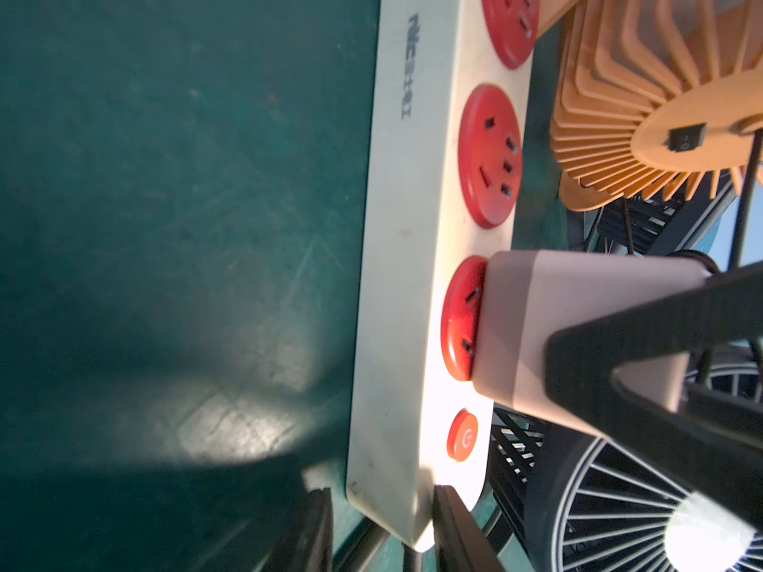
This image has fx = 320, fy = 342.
If x runs from the photo's left edge rightward, is the orange desk fan located at (721,68)'s x minus the white power strip located at (438,58)'s x positive? Yes
To bring the white power strip located at (438,58) toward the orange desk fan located at (721,68), should the gripper drag it leftward in the image? No
